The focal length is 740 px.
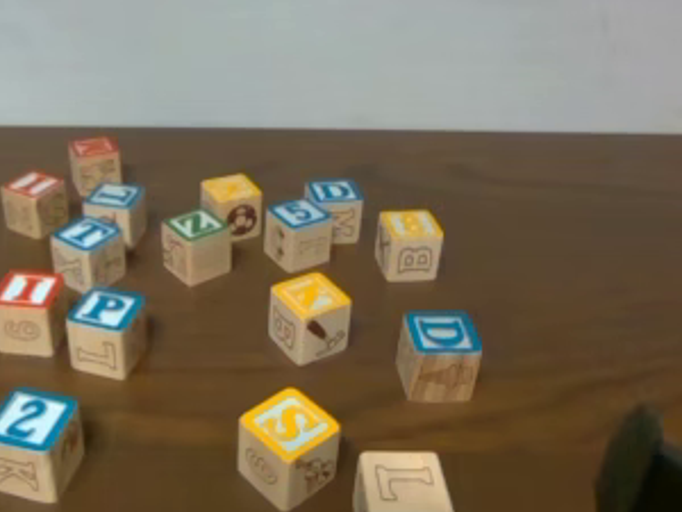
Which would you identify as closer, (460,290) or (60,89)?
(460,290)

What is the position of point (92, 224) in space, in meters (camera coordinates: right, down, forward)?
(-0.139, -0.018, 0.398)

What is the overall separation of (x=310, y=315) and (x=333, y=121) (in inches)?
12.04

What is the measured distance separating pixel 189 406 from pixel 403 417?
0.317 feet

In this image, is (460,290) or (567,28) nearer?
(460,290)

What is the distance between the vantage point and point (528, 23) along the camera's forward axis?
0.60 m

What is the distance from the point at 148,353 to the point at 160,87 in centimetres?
29.6

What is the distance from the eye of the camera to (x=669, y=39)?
2.033 feet

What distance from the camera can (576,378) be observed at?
14.86 inches

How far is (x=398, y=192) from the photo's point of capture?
0.53 m

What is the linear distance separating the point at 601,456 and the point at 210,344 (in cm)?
18.3

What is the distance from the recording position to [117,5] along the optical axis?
21.38 inches

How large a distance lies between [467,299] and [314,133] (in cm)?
24.2

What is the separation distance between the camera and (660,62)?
62.9 centimetres

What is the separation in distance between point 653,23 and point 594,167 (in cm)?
12.6

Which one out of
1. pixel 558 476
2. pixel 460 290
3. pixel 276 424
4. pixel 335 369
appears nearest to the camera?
pixel 276 424

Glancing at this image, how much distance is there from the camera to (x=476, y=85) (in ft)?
2.03

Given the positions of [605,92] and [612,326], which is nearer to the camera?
[612,326]

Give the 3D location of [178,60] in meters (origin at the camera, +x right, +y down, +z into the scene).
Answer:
(-0.130, -0.156, 0.574)

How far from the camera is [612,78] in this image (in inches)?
24.87

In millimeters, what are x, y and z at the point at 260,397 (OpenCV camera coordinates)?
(-38, 65, 343)

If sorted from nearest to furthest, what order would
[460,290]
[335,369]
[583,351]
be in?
[335,369] < [583,351] < [460,290]

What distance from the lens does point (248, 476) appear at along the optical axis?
0.985 ft
